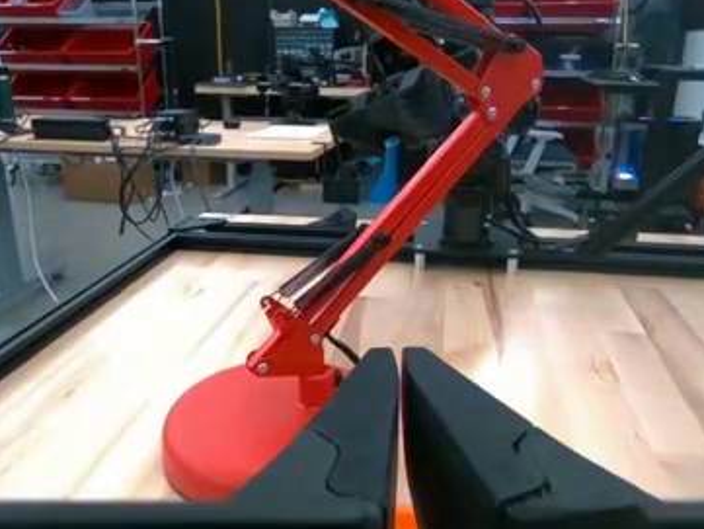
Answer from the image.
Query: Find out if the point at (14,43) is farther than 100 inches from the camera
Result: Yep.
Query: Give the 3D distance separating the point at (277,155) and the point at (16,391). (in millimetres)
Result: 1548 millimetres.
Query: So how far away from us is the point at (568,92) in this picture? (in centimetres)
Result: 392.2 centimetres.
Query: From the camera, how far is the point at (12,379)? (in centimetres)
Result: 48.7 centimetres.
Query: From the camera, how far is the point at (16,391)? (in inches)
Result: 18.5 inches.
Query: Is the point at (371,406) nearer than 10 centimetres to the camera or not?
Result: Yep.
